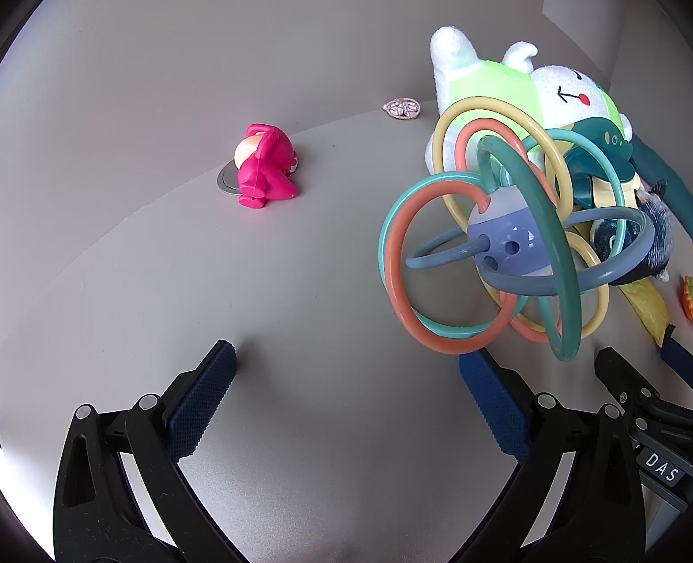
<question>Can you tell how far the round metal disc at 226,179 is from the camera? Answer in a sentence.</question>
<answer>The round metal disc at 226,179 sits 185 millimeters from the camera.</answer>
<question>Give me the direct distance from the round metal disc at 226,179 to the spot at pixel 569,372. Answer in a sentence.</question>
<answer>The estimated distance from the spot at pixel 569,372 to the round metal disc at 226,179 is 262 millimeters.</answer>
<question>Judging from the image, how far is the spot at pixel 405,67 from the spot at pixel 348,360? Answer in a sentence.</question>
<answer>The spot at pixel 405,67 and the spot at pixel 348,360 sit about 291 millimeters from each other.</answer>
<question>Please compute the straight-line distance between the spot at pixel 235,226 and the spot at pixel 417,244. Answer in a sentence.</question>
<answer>Taking depth into account, the spot at pixel 235,226 and the spot at pixel 417,244 are 111 millimeters apart.</answer>
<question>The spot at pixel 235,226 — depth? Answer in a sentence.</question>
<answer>The spot at pixel 235,226 appears at a camera distance of 159 millimeters.</answer>
